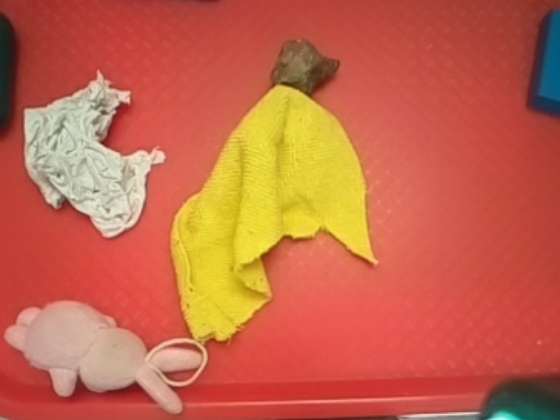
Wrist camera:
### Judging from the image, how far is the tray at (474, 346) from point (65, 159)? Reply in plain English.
Just about 262 mm.

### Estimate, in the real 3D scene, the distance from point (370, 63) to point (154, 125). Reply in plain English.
Roughly 136 mm in a straight line.

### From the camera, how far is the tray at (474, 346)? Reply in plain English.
I'd say 283 mm.

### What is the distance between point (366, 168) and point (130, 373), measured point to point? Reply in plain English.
My estimate is 178 mm.

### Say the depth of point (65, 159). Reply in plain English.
Depth: 302 mm.

